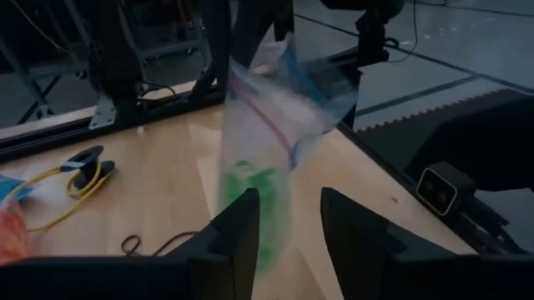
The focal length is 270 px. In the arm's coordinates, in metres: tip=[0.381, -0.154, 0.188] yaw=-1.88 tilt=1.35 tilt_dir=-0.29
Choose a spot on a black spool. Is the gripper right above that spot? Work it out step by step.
Black spool: at (82, 162)
Spot straight below the gripper: below the picture
Gap right in the picture ≈ -0.311 m
Gap up in the picture ≈ 0.255 m
Picture right, in the arm's axes = (cos(yaw), sin(yaw)) = (cos(-1.88), sin(-1.88)) = (-0.304, -0.953)
Picture up, in the arm's axes = (-sin(yaw), cos(yaw)) = (0.953, -0.304)
Move = gap right × picture right + gap up × picture up = -0.311 × (-0.304, -0.953) + 0.255 × (0.953, -0.304) = (0.338, 0.219) m
New position = tip + move = (0.381, -0.154) + (0.338, 0.219) = (0.719, 0.065) m
Length of the move = √(0.338² + 0.219²) = 0.403 m
Lined up (within 0.02 m)? 0.403 ≥ 0.02, so no
